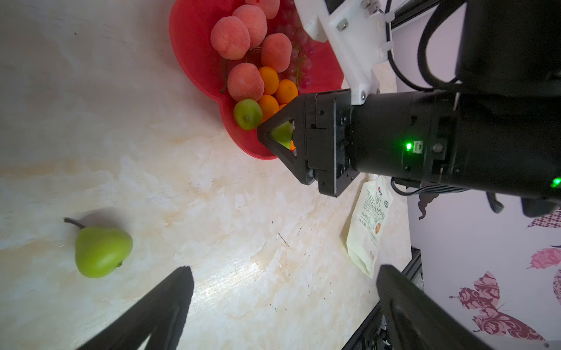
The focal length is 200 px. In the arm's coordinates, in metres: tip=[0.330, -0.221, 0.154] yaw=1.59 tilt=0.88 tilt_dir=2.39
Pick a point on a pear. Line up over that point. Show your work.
Pear: pixel (104, 246)
Where the gripper would land: (191, 233)
Error right in the picture ≈ -0.066 m
Error up in the picture ≈ 0.004 m
Picture right, in the arm's axes = (cos(yaw), sin(yaw)) = (cos(1.59), sin(1.59)) = (-0.019, 1.000)
Picture up, in the arm's axes = (-sin(yaw), cos(yaw)) = (-1.000, -0.019)
Move = error right × picture right + error up × picture up = -0.066 × (-0.019, 1.000) + 0.004 × (-1.000, -0.019) = (-0.003, -0.066) m
New position = tip + move = (0.330, -0.221) + (-0.003, -0.066) = (0.327, -0.287) m
Distance to move = √((-0.003)² + (-0.066)²) = 0.066 m
Lined up already (within 0.02 m)? 0.066 ≥ 0.02, so no
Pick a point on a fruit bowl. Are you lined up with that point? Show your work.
Fruit bowl: pixel (195, 15)
Where the gripper would land: (191, 233)
Error right in the picture ≈ -0.016 m (measured in the arm's xy plane; from this camera angle, the point appears right of the landing spot)
Error up in the picture ≈ 0.196 m
Picture right, in the arm's axes = (cos(yaw), sin(yaw)) = (cos(1.59), sin(1.59)) = (-0.019, 1.000)
Picture up, in the arm's axes = (-sin(yaw), cos(yaw)) = (-1.000, -0.019)
Move = error right × picture right + error up × picture up = -0.016 × (-0.019, 1.000) + 0.196 × (-1.000, -0.019) = (-0.196, -0.020) m
New position = tip + move = (0.330, -0.221) + (-0.196, -0.020) = (0.134, -0.241) m
Distance to move = √((-0.196)² + (-0.020)²) = 0.197 m
Lined up (within 0.02 m)? 0.197 ≥ 0.02, so no
